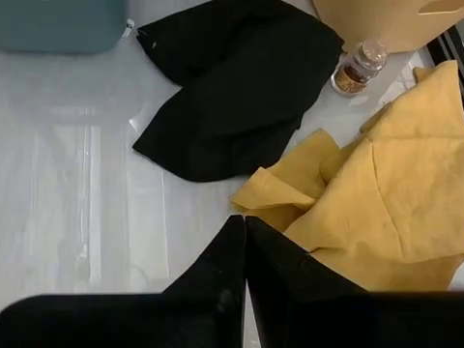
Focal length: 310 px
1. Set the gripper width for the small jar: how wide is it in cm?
3.7 cm
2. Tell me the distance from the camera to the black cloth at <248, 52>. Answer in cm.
31.6 cm
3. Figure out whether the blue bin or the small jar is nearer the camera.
the blue bin
